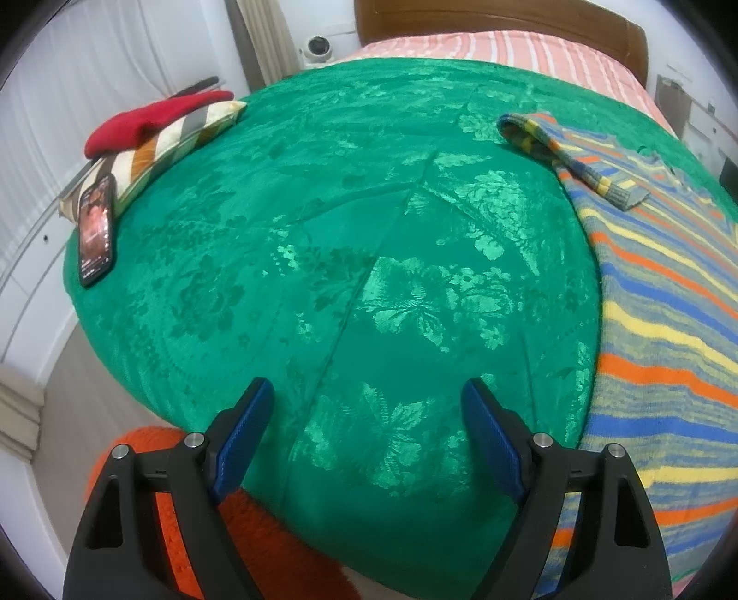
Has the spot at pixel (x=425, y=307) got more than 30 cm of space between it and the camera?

no

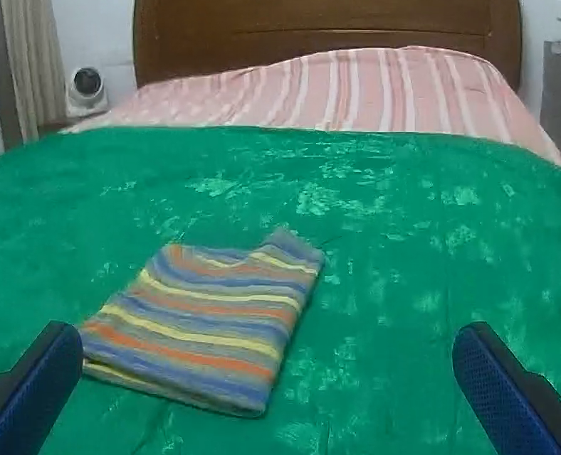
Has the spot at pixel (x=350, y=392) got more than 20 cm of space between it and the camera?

yes

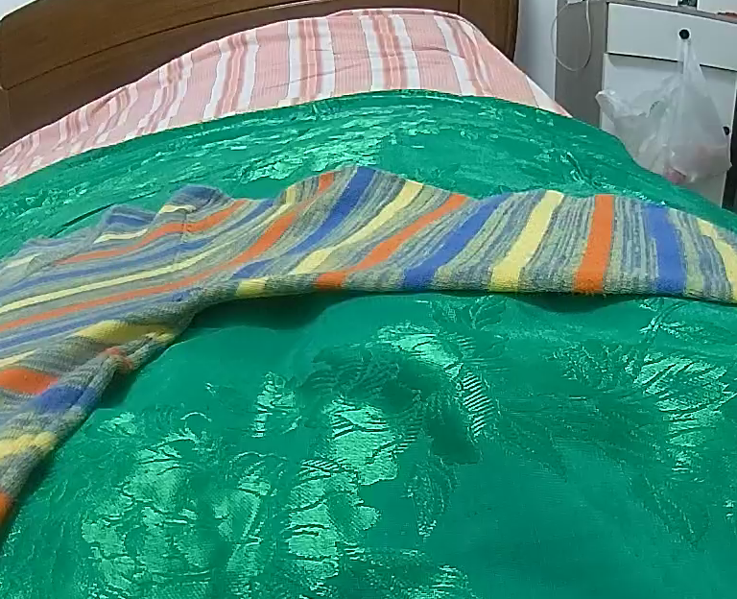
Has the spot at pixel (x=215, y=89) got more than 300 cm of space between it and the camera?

no

